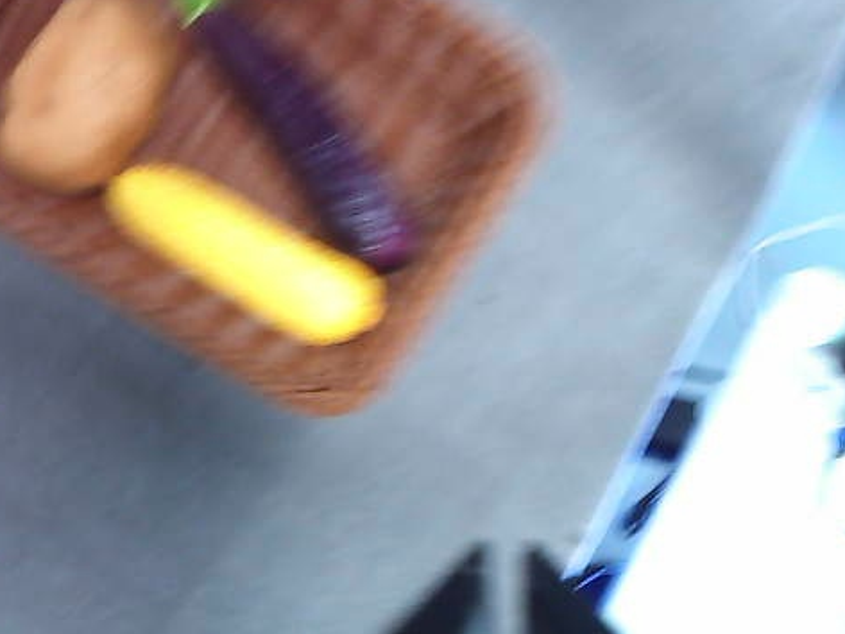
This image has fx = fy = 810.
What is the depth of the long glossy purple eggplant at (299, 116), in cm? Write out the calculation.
Real size ≈ 3.3 cm
Edge pixels: (272, 136), (327, 98)
Size in pixels = sqrt((327 - 272)^2 + (136 - 98)^2) = 67 px
Distance from the camera = focal length * real size / size in pixels = 810 * 3.3 / 67 = 39.9 cm
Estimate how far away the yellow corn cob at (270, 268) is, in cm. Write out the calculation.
Real size ≈ 14.0 cm
Edge pixels: (112, 181), (373, 325)
Size in pixels = sqrt((373 - 112)^2 + (325 - 181)^2) = 298 px
Distance from the camera = focal length * real size / size in pixels = 810 * 14.0 / 298 = 38.1 cm
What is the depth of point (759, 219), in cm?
57.2
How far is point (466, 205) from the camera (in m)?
0.41
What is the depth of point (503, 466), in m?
0.49
